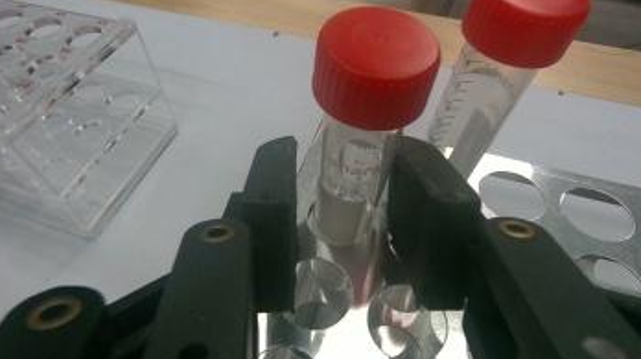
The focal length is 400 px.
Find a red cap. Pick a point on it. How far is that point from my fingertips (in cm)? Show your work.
Where the fingertips would meet: at (346, 198), depth ≈ 11.2 cm
Red cap: at (378, 48), depth ≈ 5.7 cm
Ahead = object depth − fingertip depth = 5.7 − 11.2 = -5.5 cm
Right of the fingertips ≈ 0.0 cm
Down from the fingertips ≈ -2.5 cm
Straight-line distance = √(ahead² + right² + down²) = √((-5.5)² + 0.0² + (-2.5)²) = 6.0 cm
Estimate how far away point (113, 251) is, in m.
0.19
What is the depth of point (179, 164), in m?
0.23
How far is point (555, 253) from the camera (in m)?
0.07
